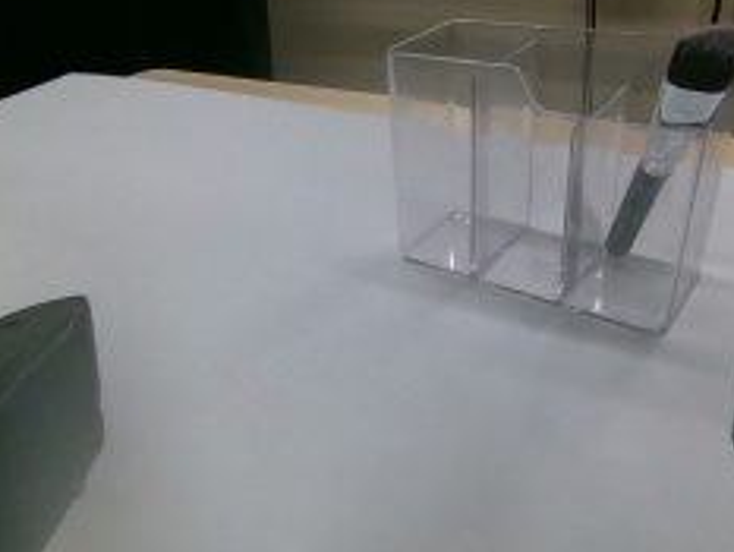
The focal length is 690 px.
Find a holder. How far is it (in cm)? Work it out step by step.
Pixel: (524, 99)
Edges: (391, 125), (714, 198)
Size in the image = √((714 - 391)² + (198 - 125)²) = 331 px
Real size ≈ 13.0 cm
Depth = focal length × real size / size in the image = 690 × 13.0 / 331 = 27.1 cm
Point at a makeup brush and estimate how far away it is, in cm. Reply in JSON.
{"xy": [710, 55], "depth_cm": 19.6}
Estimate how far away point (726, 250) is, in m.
0.32
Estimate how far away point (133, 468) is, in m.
0.24
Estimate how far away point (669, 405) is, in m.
0.24
